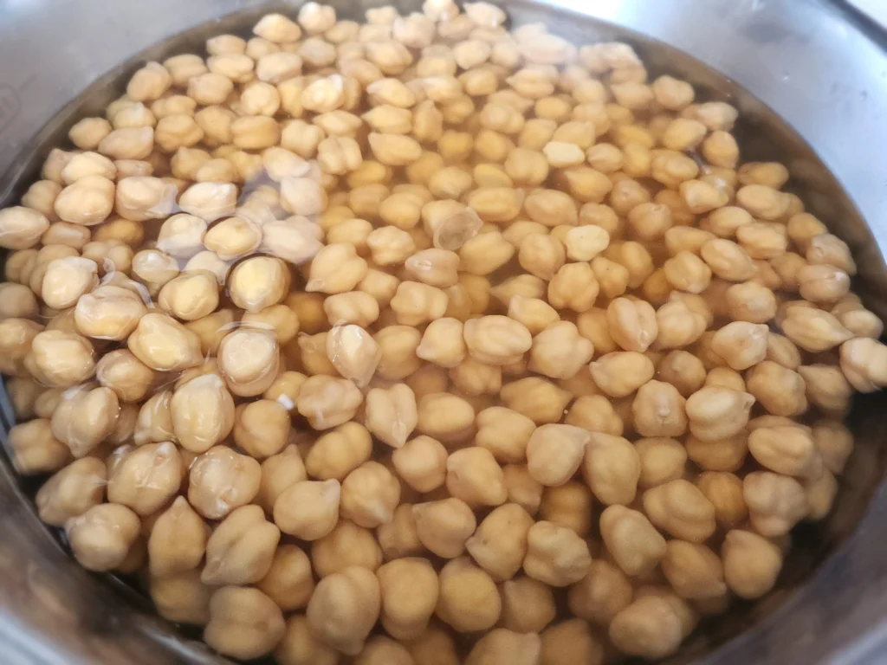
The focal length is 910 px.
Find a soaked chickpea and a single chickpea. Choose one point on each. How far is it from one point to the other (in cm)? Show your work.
Soaked chickpea: pixel (222, 481), depth ≈ 14.7 cm
Single chickpea: pixel (345, 610), depth ≈ 13.8 cm
Difference in the image plane ≈ 2.8 cm
Depth difference = 14.7 - 13.8 = 0.9 cm
Distance = √(difference in the image plane² + depth difference²) = √(2.8² + 0.9²) = 2.9 cm
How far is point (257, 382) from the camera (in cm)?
15.9
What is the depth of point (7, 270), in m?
0.17
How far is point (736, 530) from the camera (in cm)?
15.1
